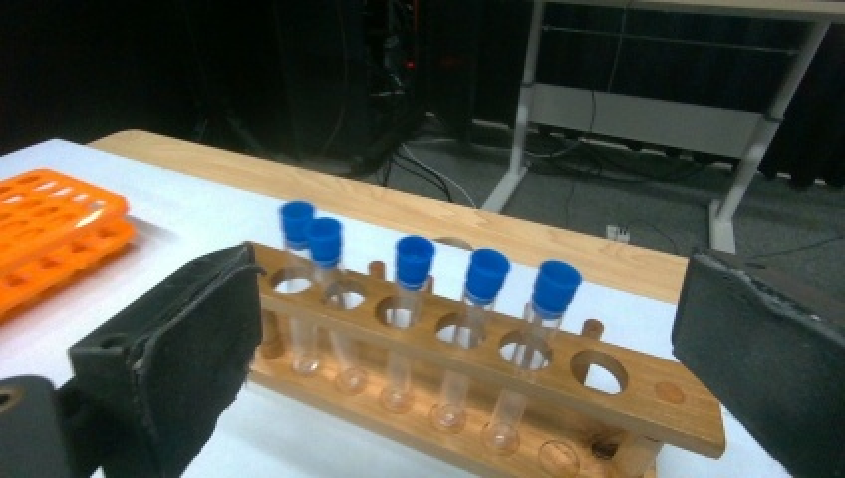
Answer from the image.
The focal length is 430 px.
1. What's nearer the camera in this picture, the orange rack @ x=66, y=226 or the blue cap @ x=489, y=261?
blue cap
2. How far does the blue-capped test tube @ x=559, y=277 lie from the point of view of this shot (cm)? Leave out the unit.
16.8
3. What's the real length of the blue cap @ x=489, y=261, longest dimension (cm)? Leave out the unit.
2.2
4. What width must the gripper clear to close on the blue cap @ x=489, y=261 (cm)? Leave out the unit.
1.4
